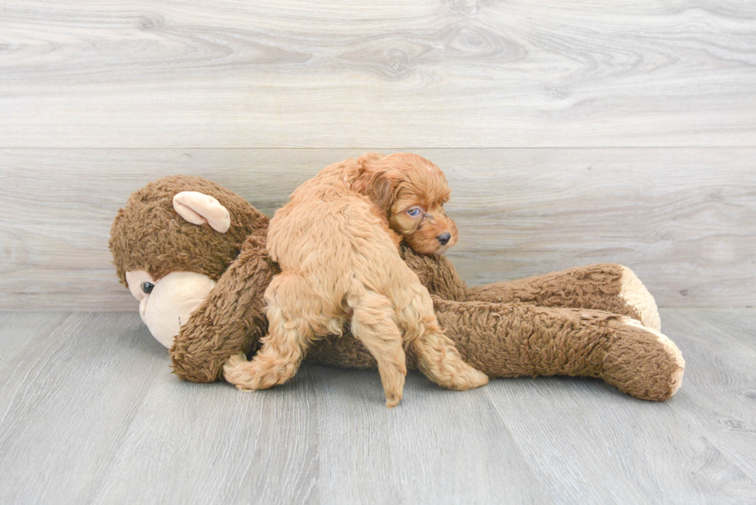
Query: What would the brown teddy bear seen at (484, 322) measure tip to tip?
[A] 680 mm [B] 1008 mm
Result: A
